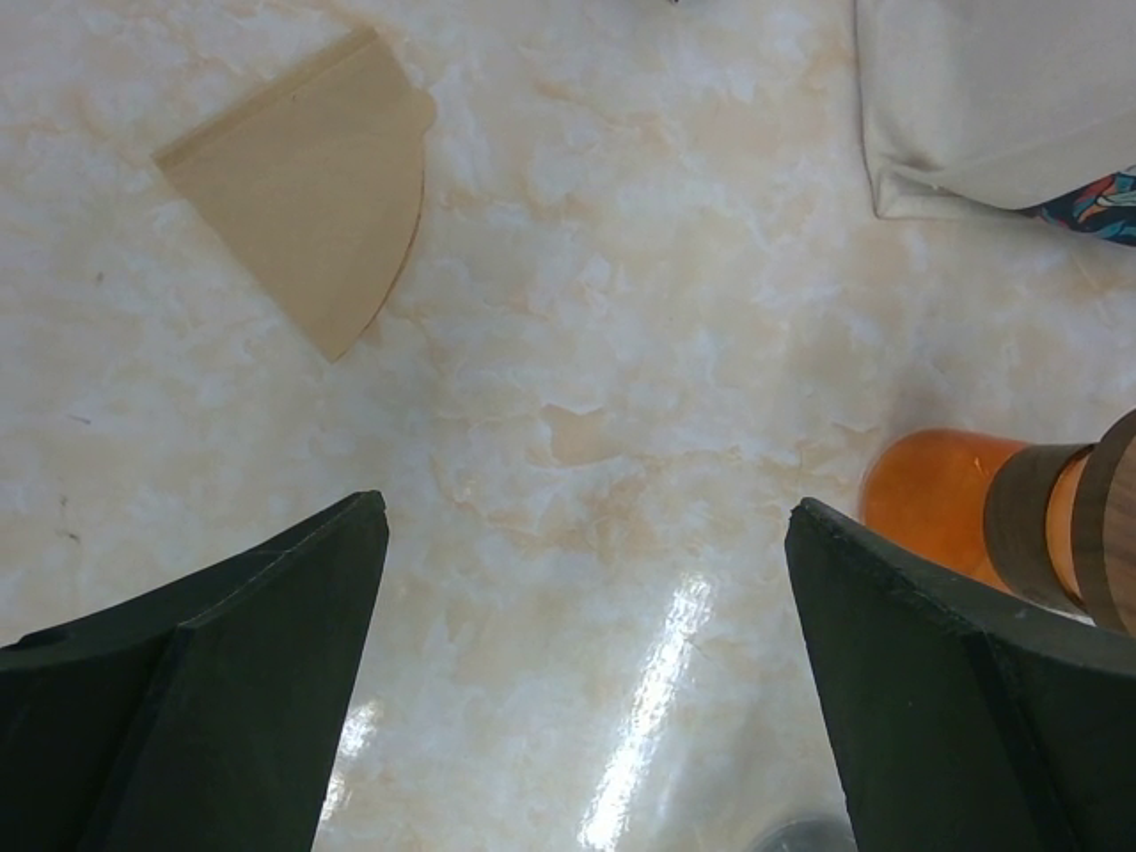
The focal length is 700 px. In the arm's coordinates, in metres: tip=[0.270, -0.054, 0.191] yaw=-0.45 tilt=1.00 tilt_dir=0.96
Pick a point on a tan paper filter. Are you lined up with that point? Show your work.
Tan paper filter: pixel (306, 176)
Spot straight below the gripper: (494, 508)
Offset right in the picture ≈ -0.088 m
Offset up in the picture ≈ 0.148 m
Picture right, in the arm's axes = (cos(yaw), sin(yaw)) = (cos(-0.45), sin(-0.45)) = (0.900, -0.435)
Picture up, in the arm's axes = (-sin(yaw), cos(yaw)) = (0.435, 0.900)
Move = offset right * picture right + offset up * picture up = -0.088 * (0.900, -0.435) + 0.148 * (0.435, 0.900) = (-0.015, 0.171) m
New position = tip + move = (0.270, -0.054) + (-0.015, 0.171) = (0.255, 0.117) m
Distance to move = sqrt((-0.015)^2 + 0.171^2) = 0.172 m
Lined up (within 0.02 m)? 0.172 >= 0.02, so no
